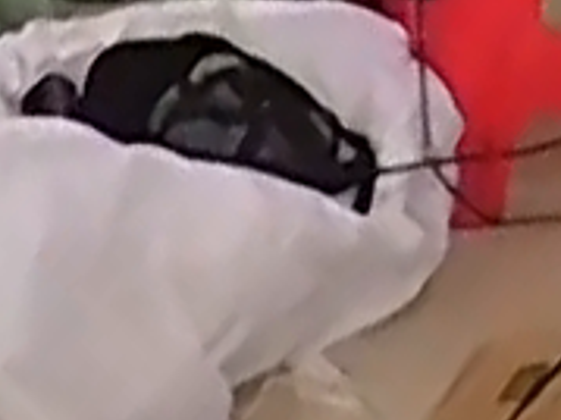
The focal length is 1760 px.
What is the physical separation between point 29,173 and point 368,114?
34.9 cm

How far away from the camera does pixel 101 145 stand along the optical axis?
136.7 centimetres

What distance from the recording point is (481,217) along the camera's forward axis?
164.4cm

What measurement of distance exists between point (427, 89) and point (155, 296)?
15.04 inches

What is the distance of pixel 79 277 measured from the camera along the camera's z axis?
4.102 ft

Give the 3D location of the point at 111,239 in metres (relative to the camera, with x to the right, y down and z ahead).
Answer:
(-0.123, 0.022, 1.279)

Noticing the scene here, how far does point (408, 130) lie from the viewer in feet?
4.90

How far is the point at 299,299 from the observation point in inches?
55.11

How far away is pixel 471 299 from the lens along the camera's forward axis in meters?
1.52

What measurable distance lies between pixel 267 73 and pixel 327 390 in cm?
29.6

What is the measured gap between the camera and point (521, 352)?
38.83 inches

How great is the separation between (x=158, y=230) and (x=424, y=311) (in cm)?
30.5

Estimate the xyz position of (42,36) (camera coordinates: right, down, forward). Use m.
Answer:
(-0.209, -0.153, 1.543)

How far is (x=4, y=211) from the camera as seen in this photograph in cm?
126.5

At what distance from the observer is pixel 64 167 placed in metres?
1.32

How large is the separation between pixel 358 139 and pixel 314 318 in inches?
6.81

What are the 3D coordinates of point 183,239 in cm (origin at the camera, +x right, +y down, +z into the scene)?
(-7.2, 2.2, 130.8)

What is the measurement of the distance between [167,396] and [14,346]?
4.45 inches
